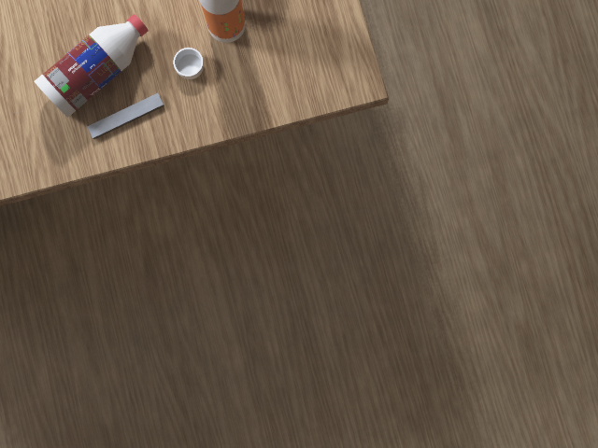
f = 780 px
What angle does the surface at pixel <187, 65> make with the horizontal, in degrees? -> Roughly 0 deg
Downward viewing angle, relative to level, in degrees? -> Roughly 83 deg
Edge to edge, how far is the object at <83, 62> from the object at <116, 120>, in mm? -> Roughly 26 millimeters
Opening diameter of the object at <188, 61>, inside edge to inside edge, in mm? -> Roughly 38 millimeters
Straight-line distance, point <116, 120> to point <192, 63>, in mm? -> Roughly 136 millimeters
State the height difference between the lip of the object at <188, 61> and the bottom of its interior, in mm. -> Roughly 18 millimeters
